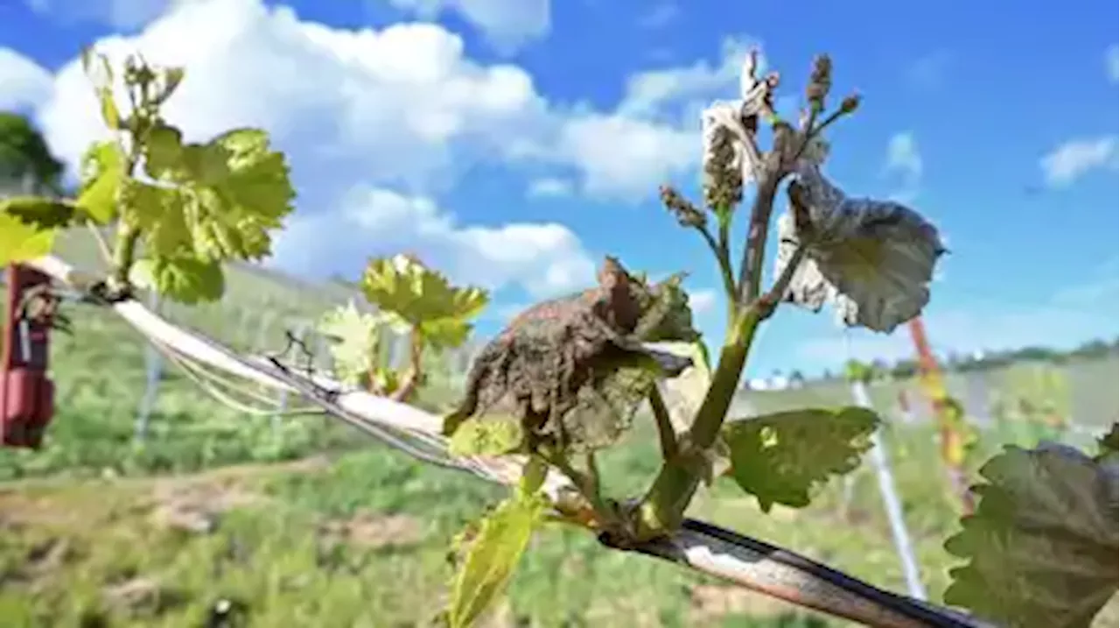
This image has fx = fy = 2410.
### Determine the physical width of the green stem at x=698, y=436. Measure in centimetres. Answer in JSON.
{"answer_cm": 0.6}

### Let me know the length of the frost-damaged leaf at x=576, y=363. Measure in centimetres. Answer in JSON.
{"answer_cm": 5.5}

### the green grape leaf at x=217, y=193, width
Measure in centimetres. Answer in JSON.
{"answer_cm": 4.5}

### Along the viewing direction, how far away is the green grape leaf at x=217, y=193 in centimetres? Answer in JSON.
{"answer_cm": 82.0}

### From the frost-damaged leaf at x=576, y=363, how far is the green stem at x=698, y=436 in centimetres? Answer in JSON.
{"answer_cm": 3.7}

